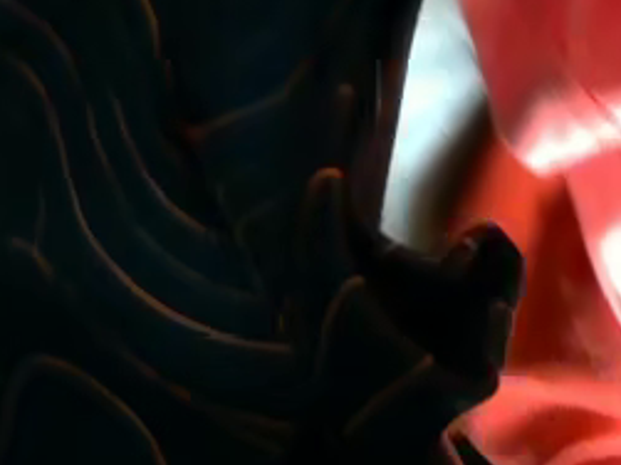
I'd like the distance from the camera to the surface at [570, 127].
16.5 centimetres

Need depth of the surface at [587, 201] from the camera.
20.7 centimetres

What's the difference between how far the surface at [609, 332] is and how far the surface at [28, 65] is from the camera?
3.8 centimetres

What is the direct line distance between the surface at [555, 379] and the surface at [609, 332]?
2.4 centimetres

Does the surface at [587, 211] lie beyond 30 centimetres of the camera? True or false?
false

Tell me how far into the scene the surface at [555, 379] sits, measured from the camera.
23.6 centimetres

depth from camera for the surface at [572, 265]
22.6 centimetres

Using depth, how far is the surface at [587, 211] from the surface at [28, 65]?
14.3 centimetres

